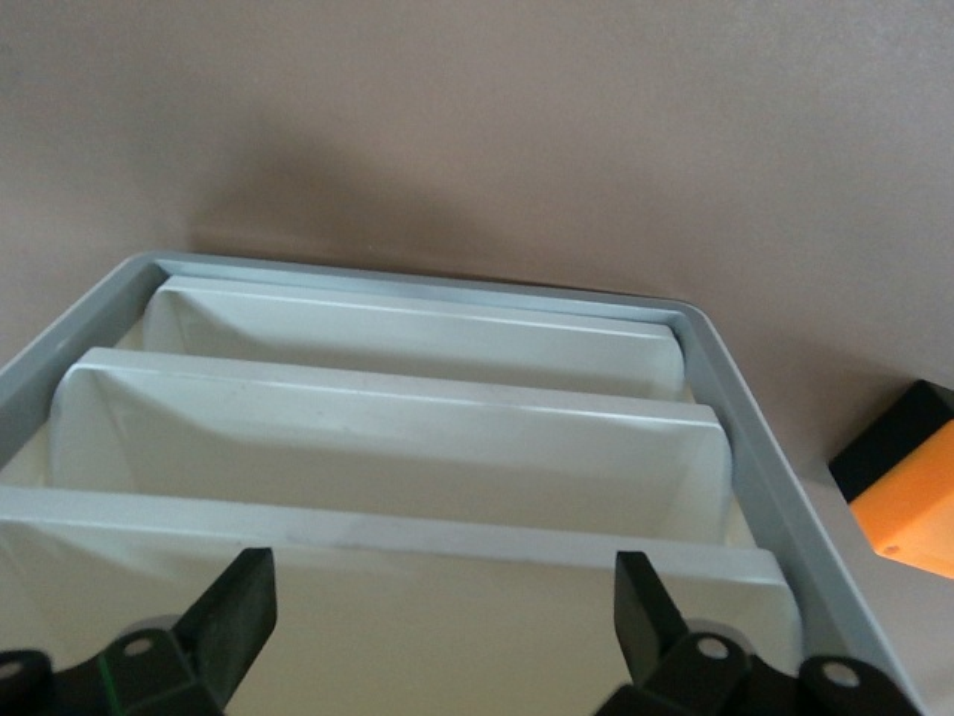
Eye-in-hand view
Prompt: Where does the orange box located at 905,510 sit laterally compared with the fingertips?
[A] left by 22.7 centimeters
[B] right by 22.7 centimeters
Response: B

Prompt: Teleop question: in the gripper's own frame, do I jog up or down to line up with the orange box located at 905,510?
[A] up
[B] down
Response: B

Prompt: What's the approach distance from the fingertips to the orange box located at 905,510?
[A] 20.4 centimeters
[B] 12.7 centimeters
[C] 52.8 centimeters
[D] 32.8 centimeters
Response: B

